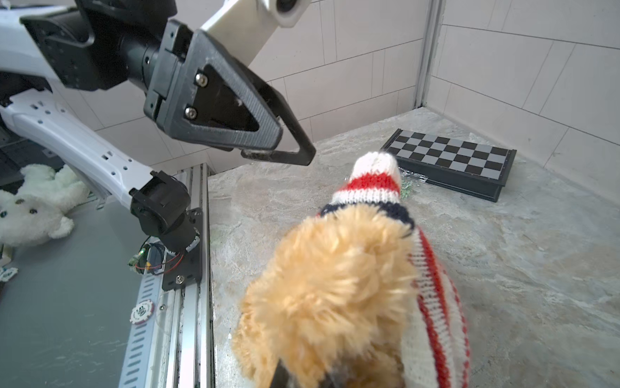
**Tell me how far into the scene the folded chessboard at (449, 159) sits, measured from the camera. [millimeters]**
527 mm

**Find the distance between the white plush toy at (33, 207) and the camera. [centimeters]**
53.6 cm

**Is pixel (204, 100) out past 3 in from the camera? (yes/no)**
Yes

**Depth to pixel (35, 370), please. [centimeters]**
33.1 cm

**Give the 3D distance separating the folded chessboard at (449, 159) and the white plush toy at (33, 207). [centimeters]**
96.3 cm

